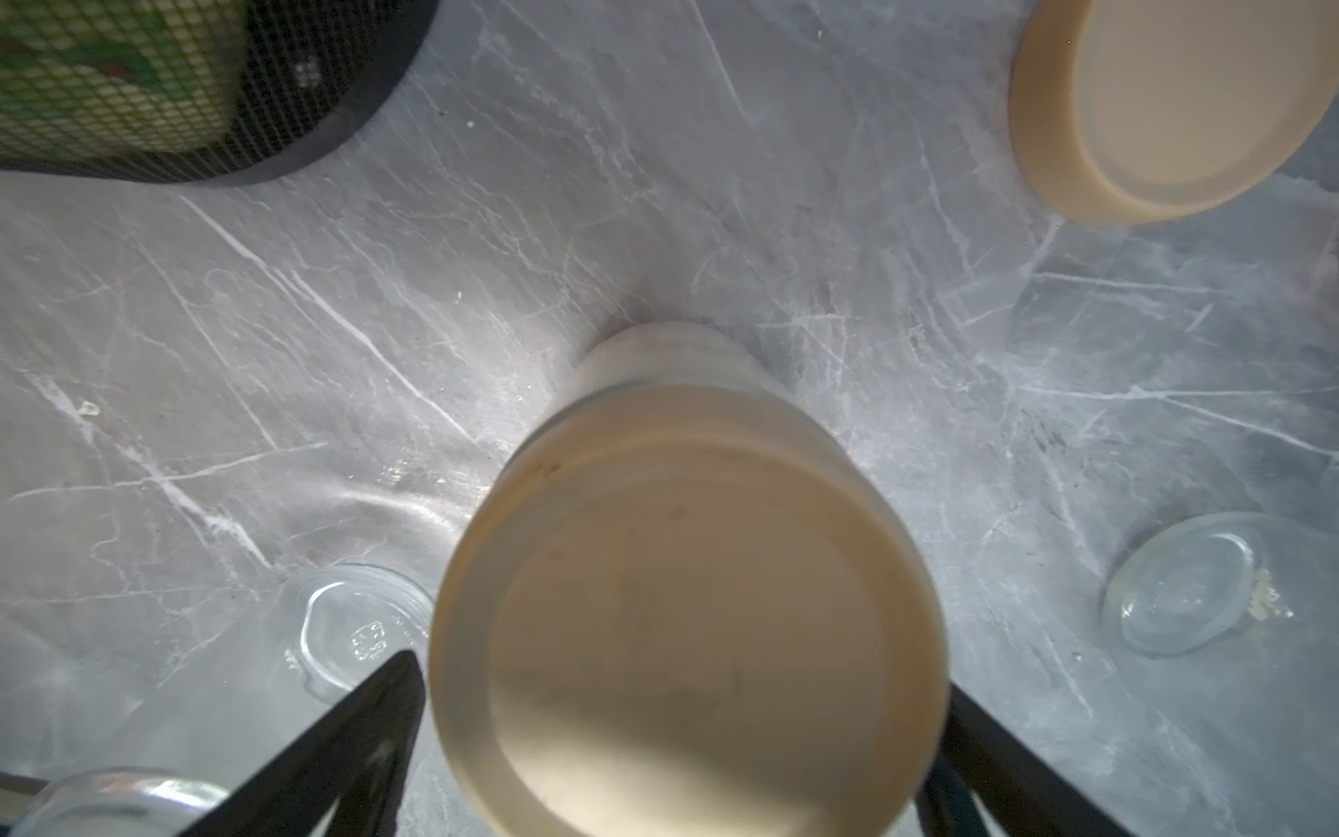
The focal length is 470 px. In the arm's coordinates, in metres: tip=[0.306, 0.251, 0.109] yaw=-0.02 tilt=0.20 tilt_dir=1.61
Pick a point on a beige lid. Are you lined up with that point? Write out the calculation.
Beige lid: pixel (1164, 97)
Spot straight below the gripper: (658, 676)
Error right in the picture: about 0.146 m
Error up in the picture: about 0.120 m
Picture right, in the arm's axes = (cos(yaw), sin(yaw)) = (cos(-0.02), sin(-0.02)) = (1.000, -0.020)
Picture up, in the arm's axes = (-sin(yaw), cos(yaw)) = (0.020, 1.000)
Move = error right * picture right + error up * picture up = 0.146 * (1.000, -0.020) + 0.120 * (0.020, 1.000) = (0.148, 0.117) m
Goal = tip + move = (0.306, 0.251) + (0.148, 0.117) = (0.454, 0.368) m
Distance to move = sqrt(0.148^2 + 0.117^2) = 0.189 m
Lined up (within 0.02 m)? 0.189 >= 0.02, so no
